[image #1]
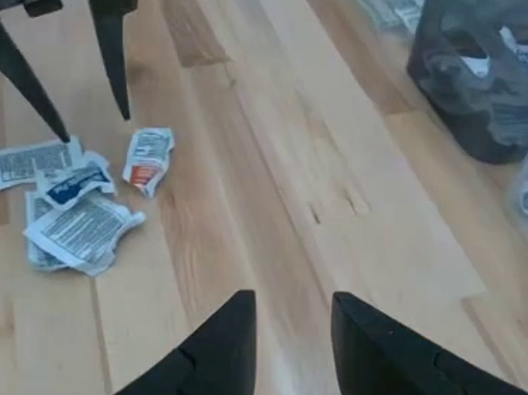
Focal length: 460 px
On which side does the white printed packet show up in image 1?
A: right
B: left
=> B
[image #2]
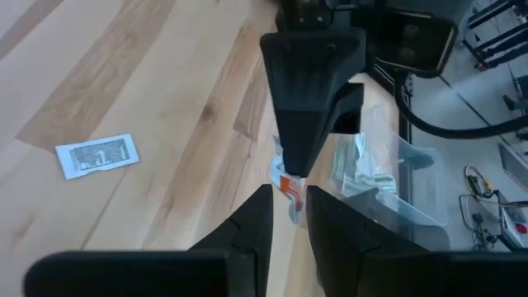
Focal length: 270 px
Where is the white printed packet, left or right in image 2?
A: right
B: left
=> B
